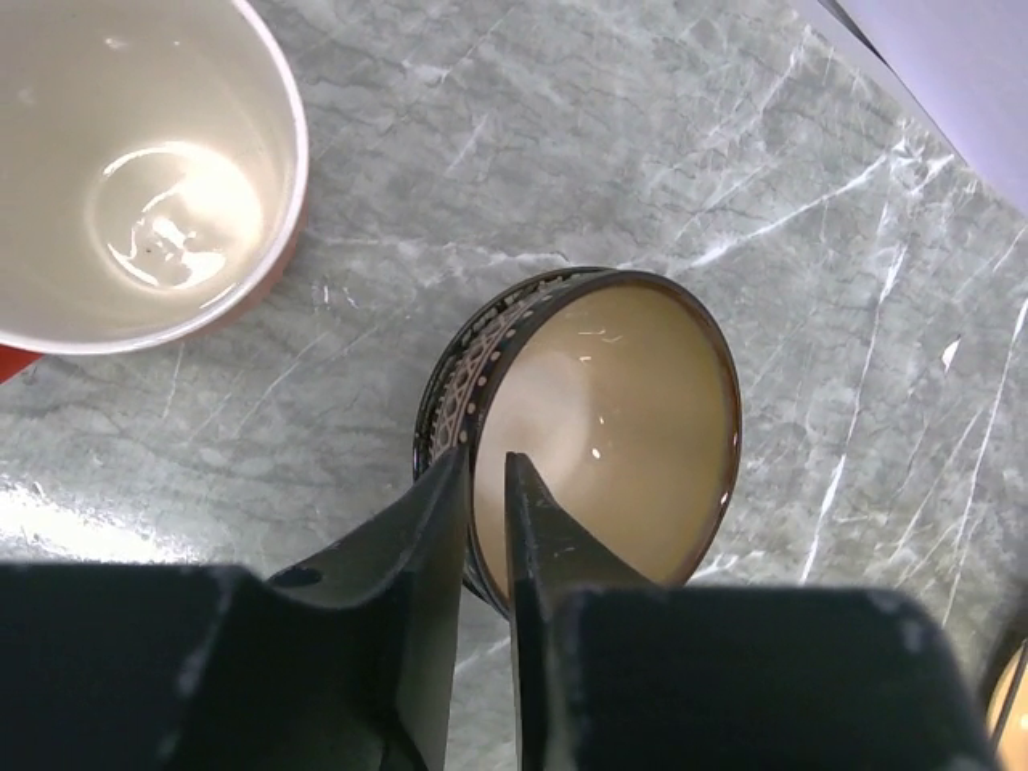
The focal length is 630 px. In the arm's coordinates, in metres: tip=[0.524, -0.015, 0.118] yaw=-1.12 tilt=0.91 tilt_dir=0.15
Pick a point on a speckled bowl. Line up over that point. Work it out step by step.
Speckled bowl: pixel (473, 368)
Spot straight below the gripper: (406, 427)
Error right in the image ≈ 0.001 m
Error up in the image ≈ 0.023 m
Image right, in the arm's axes = (cos(yaw), sin(yaw)) = (cos(-1.12), sin(-1.12)) = (0.436, -0.900)
Image up, in the arm's axes = (-sin(yaw), cos(yaw)) = (0.900, 0.436)
Move = error right × image right + error up × image up = 0.001 × (0.436, -0.900) + 0.023 × (0.900, 0.436) = (0.021, 0.009) m
Target = tip + move = (0.524, -0.015) + (0.021, 0.009) = (0.545, -0.006) m
Distance to move = √(0.021² + 0.009²) = 0.023 m
Lined up already (within 0.02 m)? 0.023 ≥ 0.02, so no
